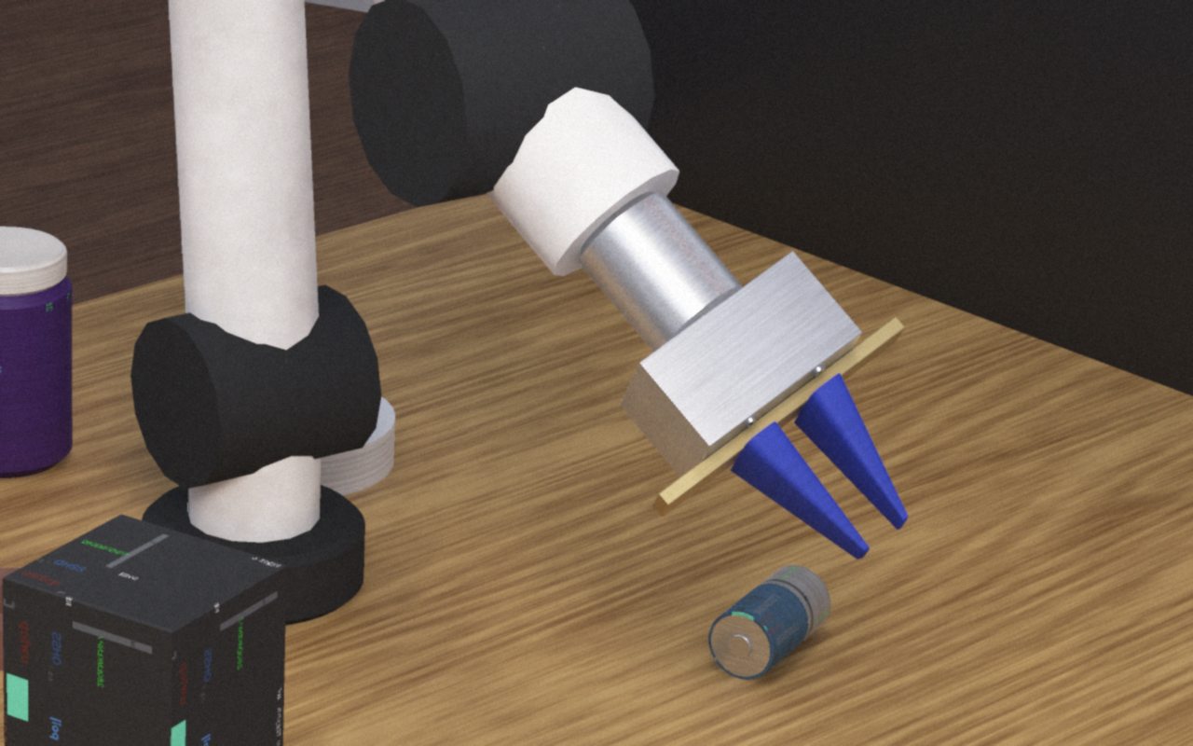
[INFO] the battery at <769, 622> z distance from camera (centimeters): 178
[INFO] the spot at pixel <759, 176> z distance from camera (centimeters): 233
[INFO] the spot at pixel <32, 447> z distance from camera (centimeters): 195
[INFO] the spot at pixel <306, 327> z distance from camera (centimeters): 180
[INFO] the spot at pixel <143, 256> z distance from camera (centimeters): 463
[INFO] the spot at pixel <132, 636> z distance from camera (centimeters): 138
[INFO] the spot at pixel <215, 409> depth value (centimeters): 177
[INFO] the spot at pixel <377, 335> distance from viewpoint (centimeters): 216
